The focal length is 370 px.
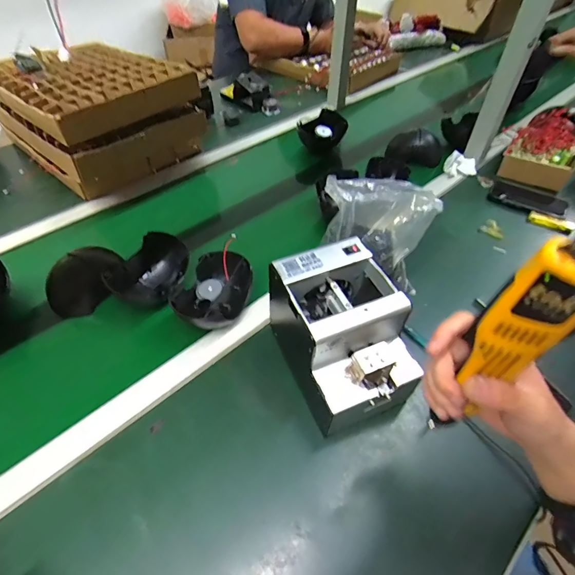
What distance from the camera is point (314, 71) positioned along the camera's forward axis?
1.181 metres

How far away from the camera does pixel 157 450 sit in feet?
1.490

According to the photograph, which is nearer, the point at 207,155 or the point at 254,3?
the point at 207,155

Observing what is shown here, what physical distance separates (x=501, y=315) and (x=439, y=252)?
0.538 metres

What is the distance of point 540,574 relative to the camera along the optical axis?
50.5cm

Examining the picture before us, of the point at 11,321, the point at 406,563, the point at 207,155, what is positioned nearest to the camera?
the point at 406,563

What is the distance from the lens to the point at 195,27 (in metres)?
2.012

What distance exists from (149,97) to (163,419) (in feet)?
2.019

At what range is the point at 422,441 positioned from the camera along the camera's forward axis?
454 mm

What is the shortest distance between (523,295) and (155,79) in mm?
795

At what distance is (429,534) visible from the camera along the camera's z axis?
15.60 inches

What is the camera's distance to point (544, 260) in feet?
0.676

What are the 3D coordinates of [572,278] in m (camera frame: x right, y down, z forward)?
(0.154, -0.005, 0.199)

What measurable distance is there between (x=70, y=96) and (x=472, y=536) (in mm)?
931

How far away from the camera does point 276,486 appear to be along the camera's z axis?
0.438 metres

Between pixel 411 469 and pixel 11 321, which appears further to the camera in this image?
pixel 11 321

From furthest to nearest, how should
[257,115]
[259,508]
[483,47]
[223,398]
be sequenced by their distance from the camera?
[483,47] → [257,115] → [223,398] → [259,508]

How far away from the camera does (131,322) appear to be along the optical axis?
2.315 ft

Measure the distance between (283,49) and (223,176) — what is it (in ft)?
1.993

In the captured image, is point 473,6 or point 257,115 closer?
point 257,115

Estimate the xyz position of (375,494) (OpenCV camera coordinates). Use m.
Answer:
(0.100, 0.236, 0.421)

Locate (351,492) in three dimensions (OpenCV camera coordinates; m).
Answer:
(0.074, 0.234, 0.423)

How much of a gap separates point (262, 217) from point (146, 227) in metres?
0.351
